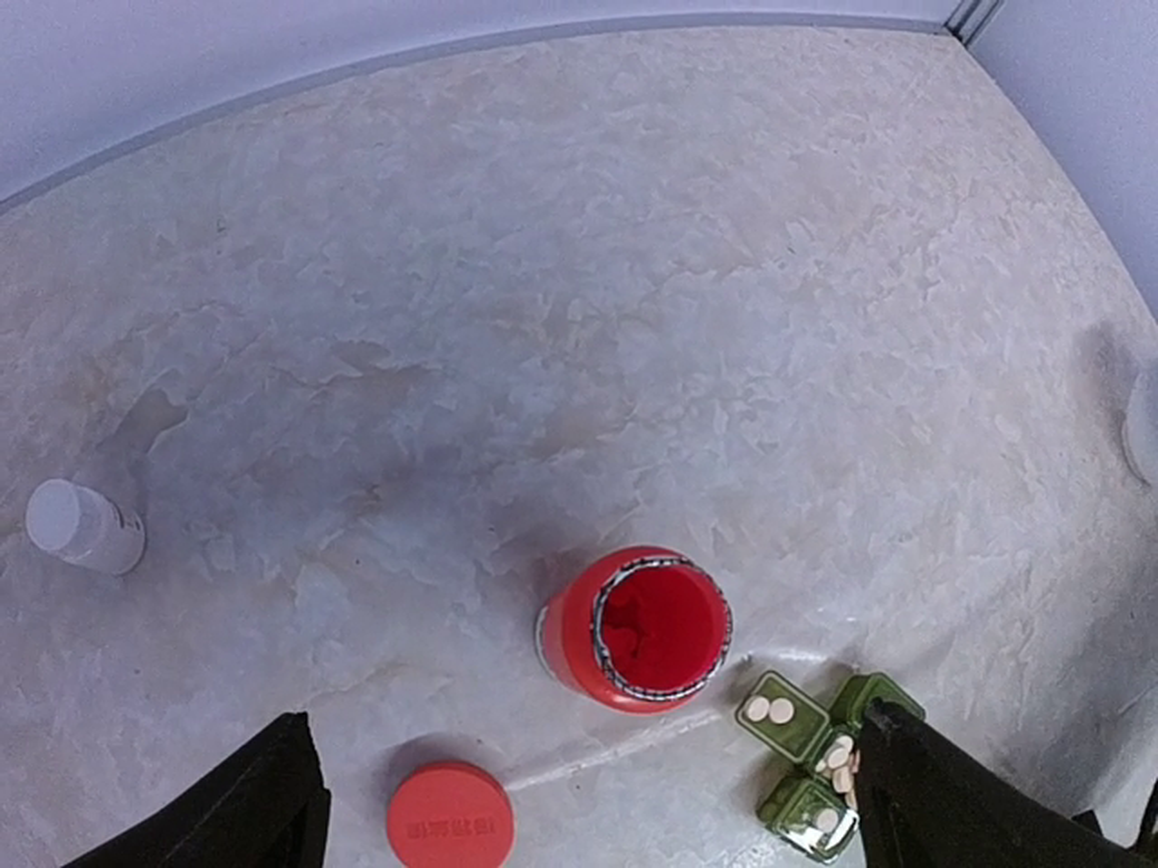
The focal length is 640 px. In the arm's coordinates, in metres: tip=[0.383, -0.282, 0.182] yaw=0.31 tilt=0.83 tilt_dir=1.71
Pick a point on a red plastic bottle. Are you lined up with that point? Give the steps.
Red plastic bottle: pixel (637, 633)
Where the gripper would land if lowered straight down: (513, 697)
Gap right in the image ≈ 0.029 m
Gap up in the image ≈ 0.023 m
Image right, in the arm's axes = (cos(yaw), sin(yaw)) = (cos(0.31), sin(0.31)) = (0.952, 0.305)
Image up, in the arm's axes = (-sin(yaw), cos(yaw)) = (-0.305, 0.952)
Move = gap right × image right + gap up × image up = 0.029 × (0.952, 0.305) + 0.023 × (-0.305, 0.952) = (0.021, 0.031) m
Goal = tip + move = (0.383, -0.282) + (0.021, 0.031) = (0.404, -0.251) m
Length of the move = √(0.021² + 0.031²) = 0.037 m
Lined up (within 0.02 m)? 0.037 ≥ 0.02, so no
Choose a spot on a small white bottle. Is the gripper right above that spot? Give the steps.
Small white bottle: pixel (75, 523)
Where the gripper would land if lowered straight down: (513, 697)
Gap right in the image ≈ -0.177 m
Gap up in the image ≈ 0.053 m
Image right, in the arm's axes = (cos(yaw), sin(yaw)) = (cos(0.31), sin(0.31)) = (0.952, 0.305)
Image up, in the arm's axes = (-sin(yaw), cos(yaw)) = (-0.305, 0.952)
Move = gap right × image right + gap up × image up = -0.177 × (0.952, 0.305) + 0.053 × (-0.305, 0.952) = (-0.185, -0.004) m
Goal = tip + move = (0.383, -0.282) + (-0.185, -0.004) = (0.198, -0.286) m
Length of the move = √((-0.185)² + (-0.004)²) = 0.185 m
Lined up (within 0.02 m)? 0.185 ≥ 0.02, so no
